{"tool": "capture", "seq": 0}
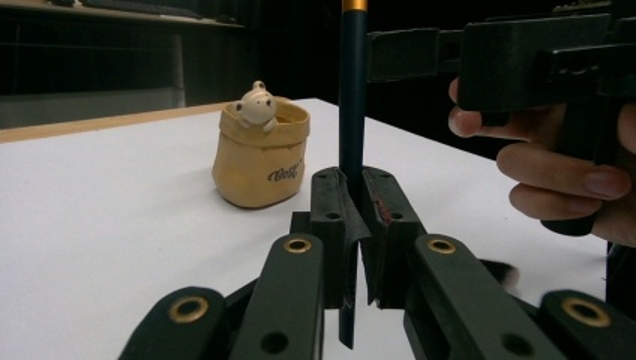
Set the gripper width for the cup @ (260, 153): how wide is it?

approx. 0.072 m

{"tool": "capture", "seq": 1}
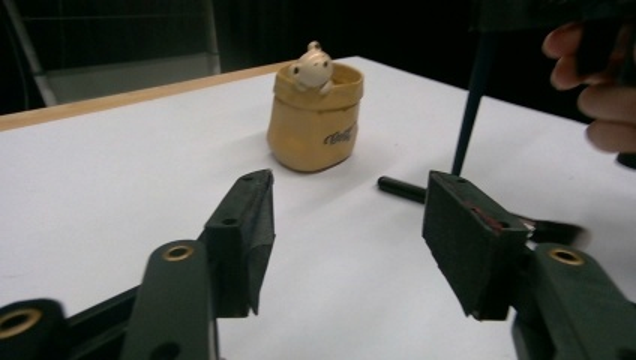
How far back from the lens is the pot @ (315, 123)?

approx. 0.262 m

